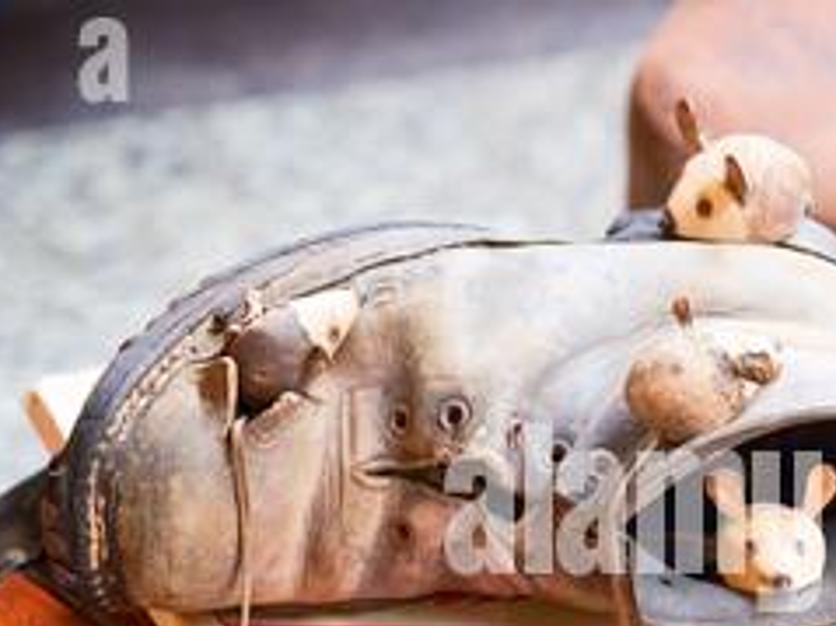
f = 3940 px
**How far away does the old brown leather shoe sit from the point where this was shot, in metres? Just the number.**
1.151

**What distance separates the surface at (694,449) from the camera, in metres? Just the number.**
1.104

**Less than 3 m from the camera: is that where the mouse figurine at (694,379) is?**
yes

**Is the separation between the surface at (134,568) and the camera under 0.8 m?**
no

**What's the distance to the surface at (225,582) from the camera position, in metres? Just the number.**
1.155

**Tell me the distance from the viewpoint to the surface at (201,606). In metres, please. Just the number.**
1.163

**How far is the mouse figurine at (694,379) to the old brown leather shoe at (494,386), in metres? Just the number.**
0.079

